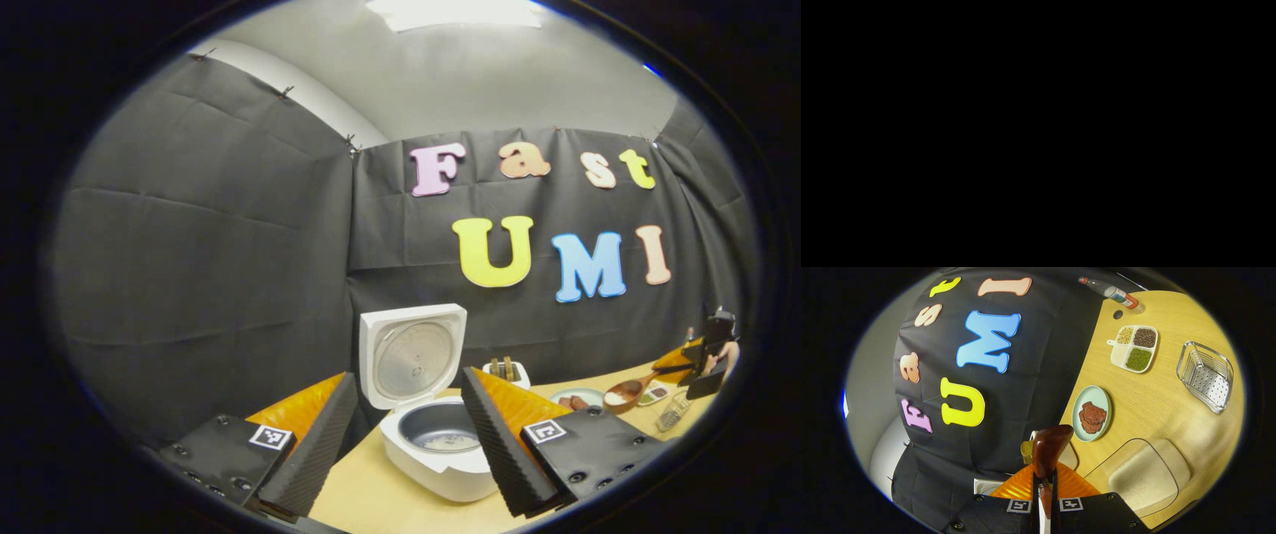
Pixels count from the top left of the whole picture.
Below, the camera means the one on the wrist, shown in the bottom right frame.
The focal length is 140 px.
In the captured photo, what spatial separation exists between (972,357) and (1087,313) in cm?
64.8

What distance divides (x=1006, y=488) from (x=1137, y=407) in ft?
1.112

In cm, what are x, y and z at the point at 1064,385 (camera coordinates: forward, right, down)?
(70.7, 13.5, -9.3)

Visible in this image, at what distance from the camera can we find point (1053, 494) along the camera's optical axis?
0.238 ft

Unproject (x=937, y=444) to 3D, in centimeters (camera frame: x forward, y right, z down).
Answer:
(82.2, -85.8, 40.5)

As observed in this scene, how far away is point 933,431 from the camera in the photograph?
2.542 feet

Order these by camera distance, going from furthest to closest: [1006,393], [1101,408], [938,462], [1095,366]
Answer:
[938,462], [1006,393], [1095,366], [1101,408]

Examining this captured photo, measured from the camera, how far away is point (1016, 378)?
0.685 m

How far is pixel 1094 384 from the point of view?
1.578 ft

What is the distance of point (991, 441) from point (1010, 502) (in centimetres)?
87.7

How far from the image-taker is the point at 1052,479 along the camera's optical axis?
0.327 feet

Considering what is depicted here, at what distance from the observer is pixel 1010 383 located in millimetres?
695

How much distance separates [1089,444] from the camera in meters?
0.436

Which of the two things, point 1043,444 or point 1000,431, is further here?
point 1000,431

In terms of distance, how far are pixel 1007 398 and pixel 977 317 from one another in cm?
54.4

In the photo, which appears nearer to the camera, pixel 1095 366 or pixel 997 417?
pixel 1095 366

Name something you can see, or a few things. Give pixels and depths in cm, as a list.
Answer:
- wooden spoon (1049, 450): 9.0 cm

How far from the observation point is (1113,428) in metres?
0.343
